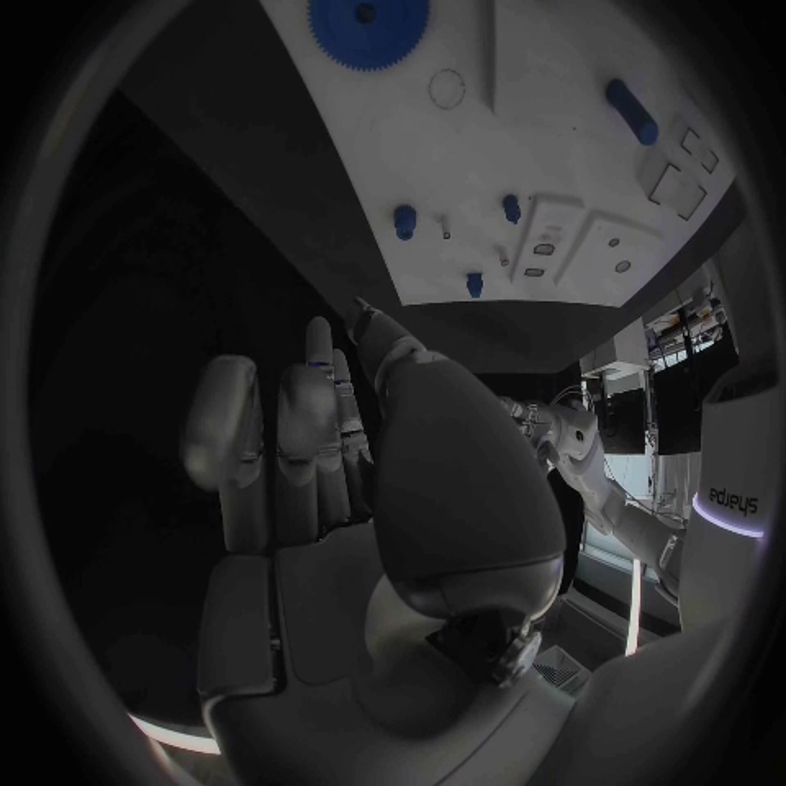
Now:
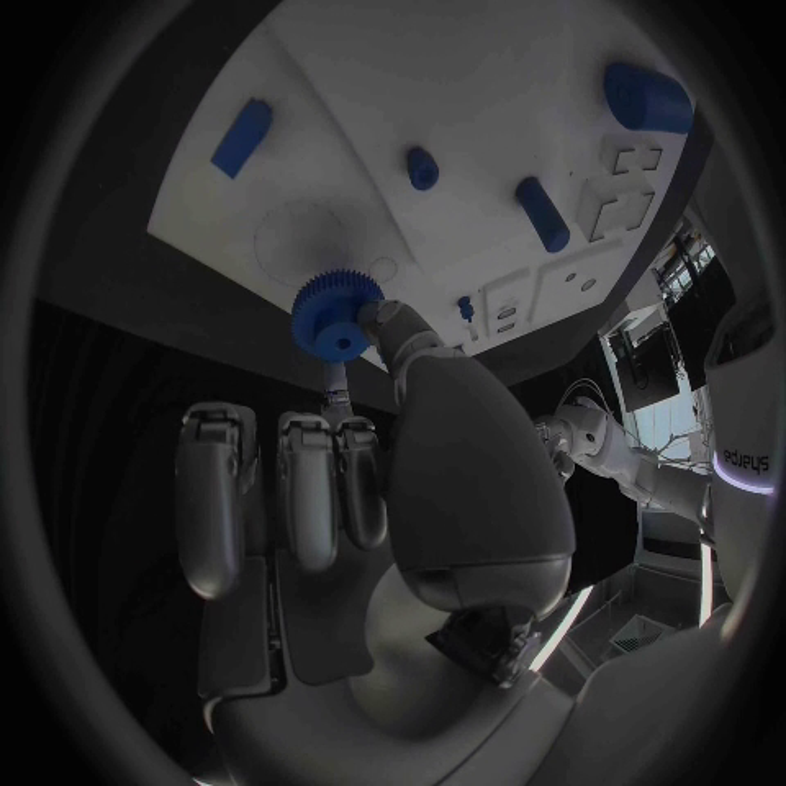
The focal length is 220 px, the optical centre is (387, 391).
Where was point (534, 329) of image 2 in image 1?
[553, 300]
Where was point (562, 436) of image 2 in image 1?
[551, 427]
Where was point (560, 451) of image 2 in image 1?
[547, 441]
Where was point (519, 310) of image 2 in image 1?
[556, 254]
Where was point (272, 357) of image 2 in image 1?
[264, 177]
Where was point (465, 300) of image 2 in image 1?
[513, 200]
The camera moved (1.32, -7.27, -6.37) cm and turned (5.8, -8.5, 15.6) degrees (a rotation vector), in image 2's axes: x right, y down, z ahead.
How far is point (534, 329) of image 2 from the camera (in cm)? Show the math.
Match in image 1: (553, 300)
Lens distortion: too large to triangulate
Depth by eye ≈ 31.0 cm
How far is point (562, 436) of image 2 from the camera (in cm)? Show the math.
Match in image 1: (551, 427)
Lens distortion: too large to triangulate
Depth by eye ≈ 33.3 cm
